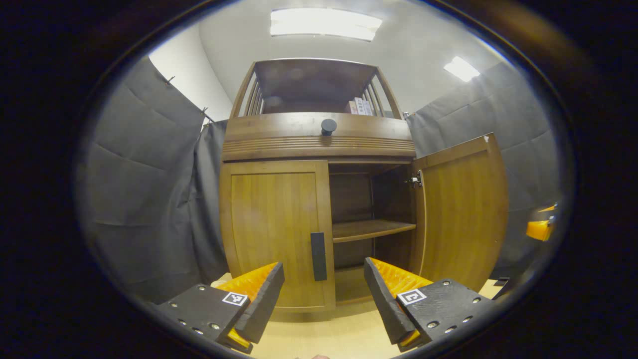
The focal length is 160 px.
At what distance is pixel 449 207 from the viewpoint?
308mm

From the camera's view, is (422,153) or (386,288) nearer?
(386,288)

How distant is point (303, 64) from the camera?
58.1 centimetres

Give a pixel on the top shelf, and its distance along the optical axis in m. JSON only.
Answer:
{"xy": [306, 105], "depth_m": 0.842}

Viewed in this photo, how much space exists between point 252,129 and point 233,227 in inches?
12.13

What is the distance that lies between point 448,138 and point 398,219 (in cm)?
119.1

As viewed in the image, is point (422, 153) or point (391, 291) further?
point (422, 153)

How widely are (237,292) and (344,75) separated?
94.1 cm

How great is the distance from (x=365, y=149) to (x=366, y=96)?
60.4 cm

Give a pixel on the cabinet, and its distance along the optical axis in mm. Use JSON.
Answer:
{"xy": [319, 209], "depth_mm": 390}

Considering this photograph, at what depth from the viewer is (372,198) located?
78.7cm

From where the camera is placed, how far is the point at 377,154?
430 millimetres

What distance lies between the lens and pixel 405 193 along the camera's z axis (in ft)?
1.67

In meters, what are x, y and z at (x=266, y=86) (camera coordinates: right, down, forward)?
(-0.291, -0.606, 0.710)

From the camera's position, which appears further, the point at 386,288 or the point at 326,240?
the point at 326,240

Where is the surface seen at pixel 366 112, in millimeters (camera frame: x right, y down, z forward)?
(256, -421, 759)

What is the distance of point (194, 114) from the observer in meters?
0.90

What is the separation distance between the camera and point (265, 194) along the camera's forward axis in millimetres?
379

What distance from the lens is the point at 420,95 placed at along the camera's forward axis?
1.24m

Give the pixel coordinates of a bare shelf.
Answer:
(371,229)
